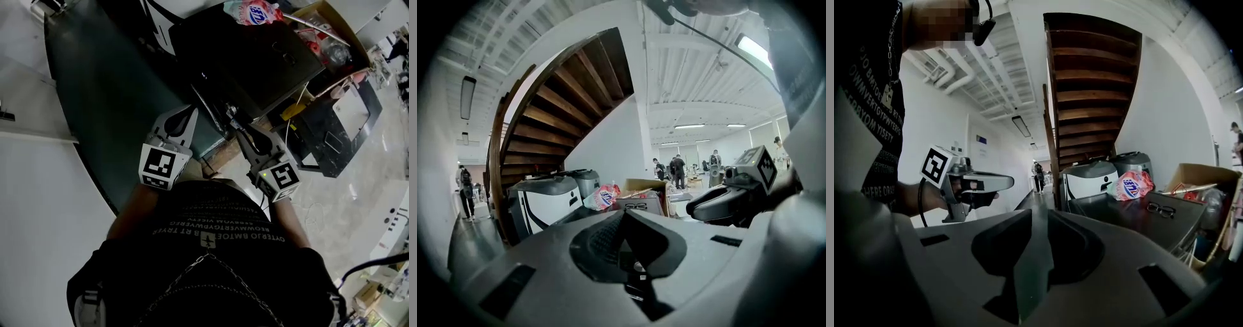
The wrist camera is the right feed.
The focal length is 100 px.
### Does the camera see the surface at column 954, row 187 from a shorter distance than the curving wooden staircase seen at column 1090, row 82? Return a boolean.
True

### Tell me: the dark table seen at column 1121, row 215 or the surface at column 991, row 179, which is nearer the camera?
Of the dark table seen at column 1121, row 215 and the surface at column 991, row 179, the shallower in depth is the surface at column 991, row 179.

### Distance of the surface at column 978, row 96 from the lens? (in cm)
The camera sees the surface at column 978, row 96 at a depth of 137.8 cm.

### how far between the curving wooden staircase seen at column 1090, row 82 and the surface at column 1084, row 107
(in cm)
Going straight from the curving wooden staircase seen at column 1090, row 82 to the surface at column 1084, row 107 covers 38.7 cm.

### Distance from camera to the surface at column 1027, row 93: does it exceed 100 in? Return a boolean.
False

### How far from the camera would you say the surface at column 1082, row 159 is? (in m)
The distance between the lens and the surface at column 1082, row 159 is 2.083 m.

